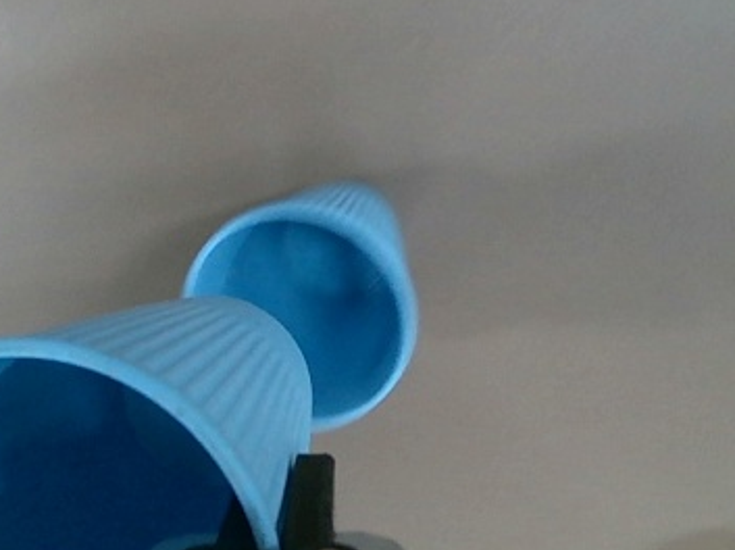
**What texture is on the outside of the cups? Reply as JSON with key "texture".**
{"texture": "ribbed"}

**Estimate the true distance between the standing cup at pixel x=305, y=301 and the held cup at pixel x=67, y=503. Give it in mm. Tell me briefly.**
Looks like 187 millimetres.

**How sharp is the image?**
Slightly soft and grainy

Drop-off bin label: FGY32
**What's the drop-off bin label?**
FGY32

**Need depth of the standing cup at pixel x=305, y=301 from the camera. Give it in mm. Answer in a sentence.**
The depth is 368 millimetres.

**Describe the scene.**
Two blue cups are seen from above against a plain greyish-beige surface. The nearer one, at the lower left, is at a dark gripper finger and partly overlaps the other. The rest of the surface is mostly empty.

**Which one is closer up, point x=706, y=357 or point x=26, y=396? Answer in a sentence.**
Point x=26, y=396 is in front.

